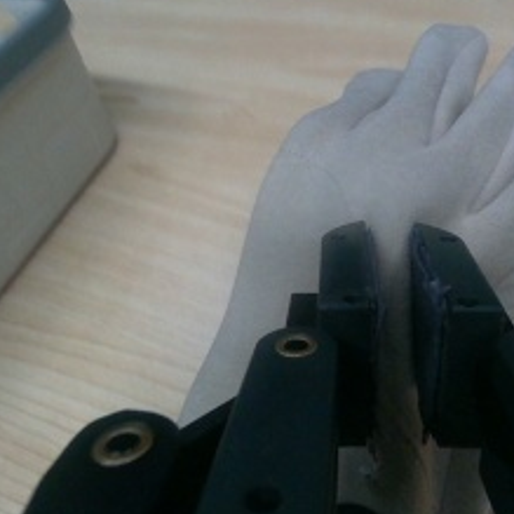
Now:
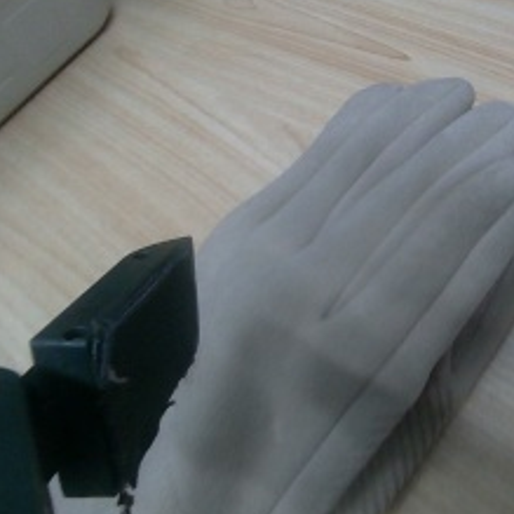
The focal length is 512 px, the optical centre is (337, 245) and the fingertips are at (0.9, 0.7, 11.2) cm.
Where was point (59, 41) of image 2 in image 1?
[83, 165]
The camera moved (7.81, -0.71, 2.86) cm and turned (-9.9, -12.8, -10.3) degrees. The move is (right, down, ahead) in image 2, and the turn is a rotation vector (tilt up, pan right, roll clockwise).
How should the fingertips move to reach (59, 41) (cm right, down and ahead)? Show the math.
Same point in image 1: (83, 165)
Lens distortion: small
Without the rotation = (83, 165) rotated by (9.9, 12.8, 10.3) degrees = (230, 47)
Shift in x = 230 - 59 = 171 px
Pixels from centre = 230 - 337 = -107 px
Depth = (focal length * move right - pixels from centre * move ahead) / shift = (512 * 7.81 - (-107) * 2.86) / 171 = (3998.72 - (-306.02)) / 171 = 4304.74 / 171 = 25.2 cm
Right of the camera ~ -13.8 cm
Down from the camera ~ -10.2 cm
Offset = (right, down, depth) - fingertips = (-13.8, -10.2, 25.2) - (0.9, 0.7, 11.2) = (-14.7, -10.9, 14.0) cm
Between the fingers? no
